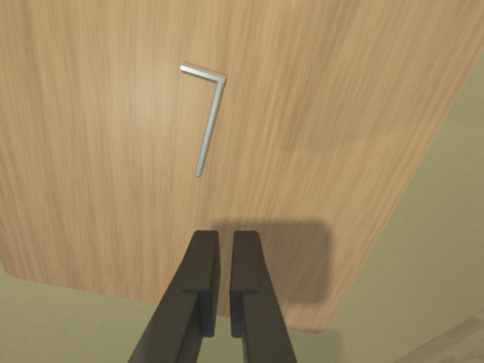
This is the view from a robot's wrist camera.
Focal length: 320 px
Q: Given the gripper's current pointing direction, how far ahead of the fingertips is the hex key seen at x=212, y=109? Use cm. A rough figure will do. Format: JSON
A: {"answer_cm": 8}
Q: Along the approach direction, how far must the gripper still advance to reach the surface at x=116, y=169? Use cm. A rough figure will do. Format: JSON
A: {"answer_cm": 9}
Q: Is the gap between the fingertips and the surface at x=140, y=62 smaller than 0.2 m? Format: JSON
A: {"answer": true}
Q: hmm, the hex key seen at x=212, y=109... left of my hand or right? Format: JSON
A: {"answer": "left"}
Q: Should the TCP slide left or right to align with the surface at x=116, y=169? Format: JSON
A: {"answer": "left"}
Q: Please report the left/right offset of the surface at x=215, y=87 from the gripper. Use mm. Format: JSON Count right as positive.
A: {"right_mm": -11}
